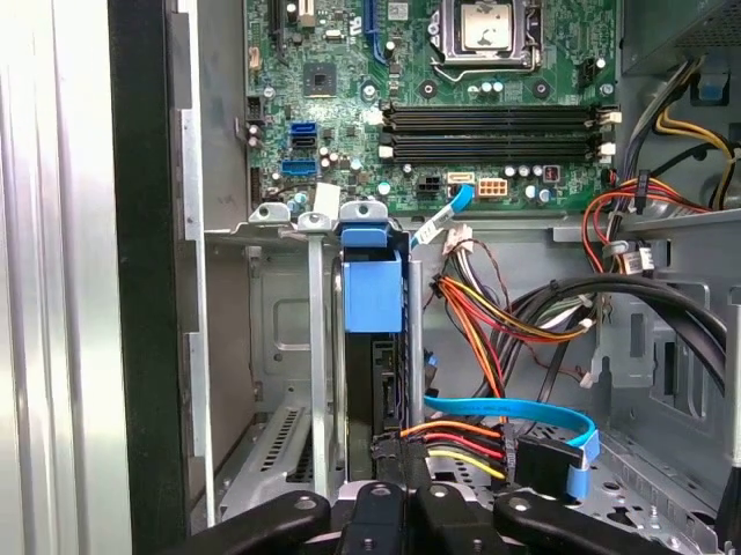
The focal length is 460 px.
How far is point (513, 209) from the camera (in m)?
0.32
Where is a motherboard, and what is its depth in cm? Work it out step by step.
Pixel: (397, 103)
Edges: (247, 108), (616, 108)
Size in the image = 616 - 247 = 369 px
True size ≈ 24.4 cm
Distance = focal length × true size / size in the image = 460 × 24.4 / 369 = 30.4 cm
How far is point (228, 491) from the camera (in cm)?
20.2
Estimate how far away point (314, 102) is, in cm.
30.9
